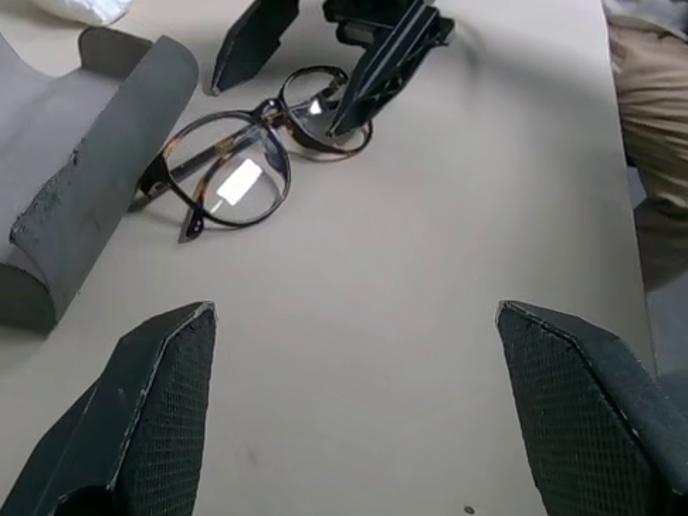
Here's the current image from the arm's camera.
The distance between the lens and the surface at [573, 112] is 330 mm.
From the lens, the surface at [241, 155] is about 254 mm away.
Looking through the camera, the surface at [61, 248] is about 165 mm away.
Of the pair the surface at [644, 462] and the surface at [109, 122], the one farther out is the surface at [109, 122].
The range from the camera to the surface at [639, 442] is 63 mm.
